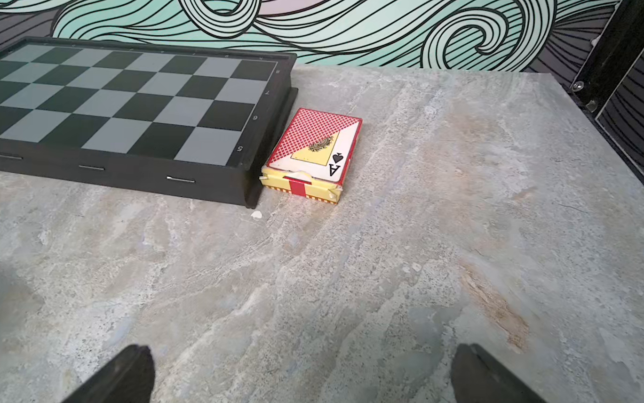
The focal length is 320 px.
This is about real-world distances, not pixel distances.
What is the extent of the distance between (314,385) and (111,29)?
0.491m

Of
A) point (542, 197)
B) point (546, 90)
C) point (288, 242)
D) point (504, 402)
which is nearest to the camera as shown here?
point (504, 402)

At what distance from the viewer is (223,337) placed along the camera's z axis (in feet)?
0.597

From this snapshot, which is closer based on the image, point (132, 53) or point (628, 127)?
point (132, 53)

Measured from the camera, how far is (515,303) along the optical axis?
0.669ft

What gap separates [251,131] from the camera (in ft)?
0.816

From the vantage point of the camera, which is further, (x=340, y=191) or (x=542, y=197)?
(x=542, y=197)

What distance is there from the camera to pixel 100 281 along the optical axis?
0.653 ft

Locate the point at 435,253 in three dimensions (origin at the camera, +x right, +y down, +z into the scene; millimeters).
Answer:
(75, 32, 222)

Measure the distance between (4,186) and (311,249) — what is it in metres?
0.264

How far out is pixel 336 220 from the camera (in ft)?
0.774

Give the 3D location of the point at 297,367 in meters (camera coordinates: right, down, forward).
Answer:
(-0.014, 0.082, 0.174)

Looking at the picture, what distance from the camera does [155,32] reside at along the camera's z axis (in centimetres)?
41.2

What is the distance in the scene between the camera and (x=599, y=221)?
0.247 metres

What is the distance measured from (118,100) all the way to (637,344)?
0.394 metres

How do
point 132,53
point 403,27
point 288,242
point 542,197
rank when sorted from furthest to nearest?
1. point 403,27
2. point 132,53
3. point 542,197
4. point 288,242

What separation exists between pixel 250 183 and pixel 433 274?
0.139m

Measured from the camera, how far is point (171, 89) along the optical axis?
11.01 inches

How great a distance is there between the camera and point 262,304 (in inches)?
7.67

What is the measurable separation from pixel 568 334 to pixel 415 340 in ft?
0.280

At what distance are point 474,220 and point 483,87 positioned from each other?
193 millimetres

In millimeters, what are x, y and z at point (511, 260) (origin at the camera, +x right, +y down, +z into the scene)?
(122, 35, 222)

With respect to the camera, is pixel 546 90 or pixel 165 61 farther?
pixel 546 90
